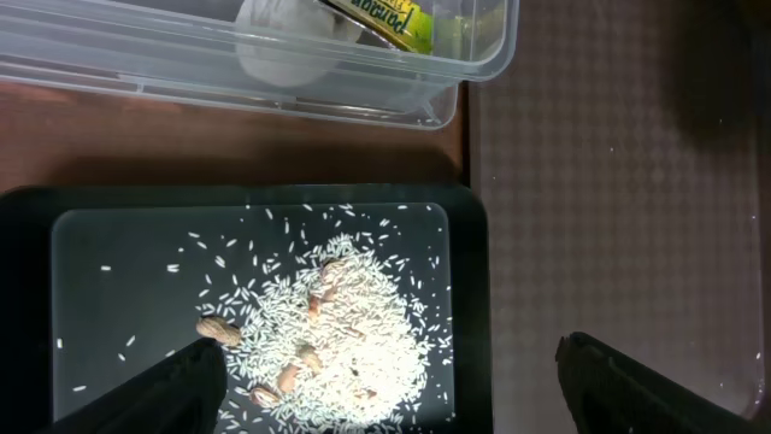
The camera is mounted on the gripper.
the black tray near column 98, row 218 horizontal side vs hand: left
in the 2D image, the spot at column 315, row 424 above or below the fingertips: below
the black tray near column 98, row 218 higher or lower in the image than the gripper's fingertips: higher
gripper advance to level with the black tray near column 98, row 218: 13.6 centimeters
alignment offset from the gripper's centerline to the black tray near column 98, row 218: 17.3 centimeters to the left, 3.0 centimeters down
